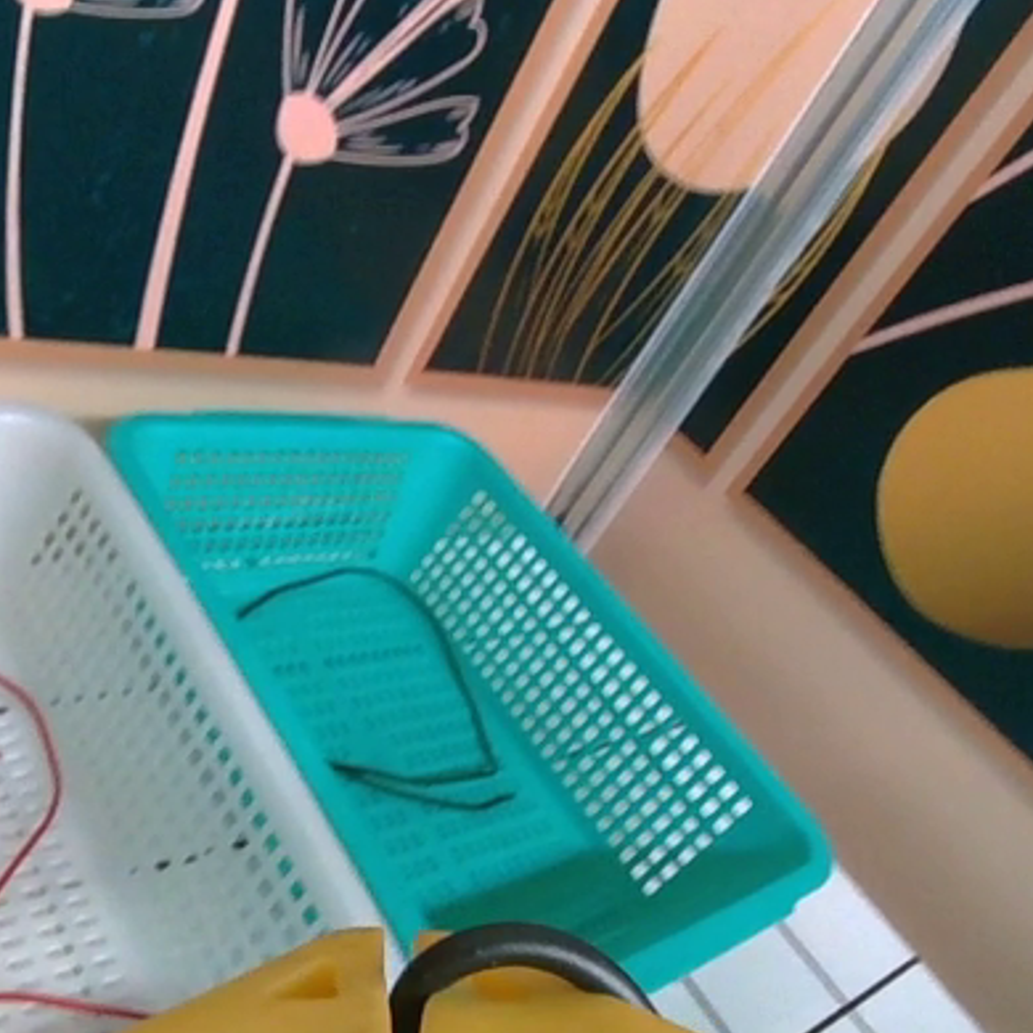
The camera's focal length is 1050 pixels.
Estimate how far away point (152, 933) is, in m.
0.428
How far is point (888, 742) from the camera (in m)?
0.731
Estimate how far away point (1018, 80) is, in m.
0.637
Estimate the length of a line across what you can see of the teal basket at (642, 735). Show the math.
True size ≈ 35.7 cm
Edge pixels: (197, 413), (689, 971)
Size in pixels = √((689 - 197)² + (971 - 413)²) = 744 px
